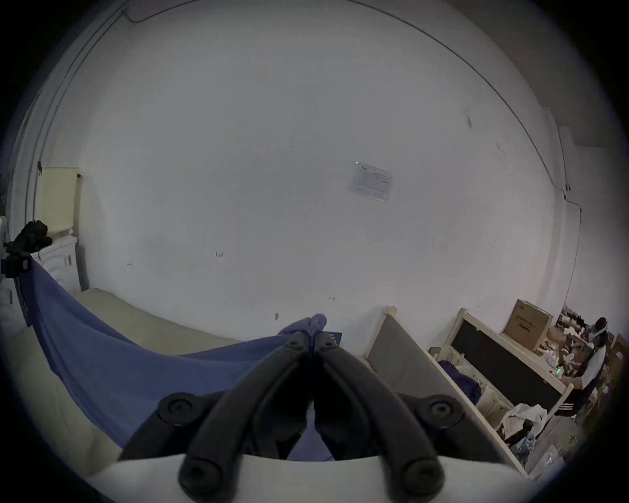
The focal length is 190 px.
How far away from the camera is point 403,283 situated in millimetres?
1019

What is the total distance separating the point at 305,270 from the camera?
916 millimetres

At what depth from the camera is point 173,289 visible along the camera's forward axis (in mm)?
823

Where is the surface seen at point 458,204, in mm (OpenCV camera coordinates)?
(947, -312, 962)

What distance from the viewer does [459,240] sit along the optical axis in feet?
3.350

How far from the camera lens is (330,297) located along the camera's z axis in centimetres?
96.7

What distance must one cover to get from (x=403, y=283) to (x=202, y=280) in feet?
3.678

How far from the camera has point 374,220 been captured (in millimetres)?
912

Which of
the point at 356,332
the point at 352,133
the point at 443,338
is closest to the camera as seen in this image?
the point at 352,133

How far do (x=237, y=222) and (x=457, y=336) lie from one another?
1.836 metres

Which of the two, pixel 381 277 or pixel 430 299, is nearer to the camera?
pixel 381 277

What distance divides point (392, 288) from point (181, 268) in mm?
1170

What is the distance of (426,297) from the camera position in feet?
3.527

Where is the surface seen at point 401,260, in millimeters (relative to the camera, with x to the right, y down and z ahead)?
(491, 51, 985)

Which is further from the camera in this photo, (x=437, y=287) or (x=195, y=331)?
(x=437, y=287)

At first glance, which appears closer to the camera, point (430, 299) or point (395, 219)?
point (395, 219)

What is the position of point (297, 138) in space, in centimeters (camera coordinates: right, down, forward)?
(-7.8, -53.1, 76.9)

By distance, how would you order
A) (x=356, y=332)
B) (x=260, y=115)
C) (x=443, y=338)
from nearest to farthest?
(x=260, y=115)
(x=356, y=332)
(x=443, y=338)

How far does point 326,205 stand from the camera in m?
0.862

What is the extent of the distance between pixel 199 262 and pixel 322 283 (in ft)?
2.097

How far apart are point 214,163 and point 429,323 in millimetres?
1666

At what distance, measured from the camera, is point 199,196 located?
75.5cm

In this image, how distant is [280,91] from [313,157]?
1.322 ft
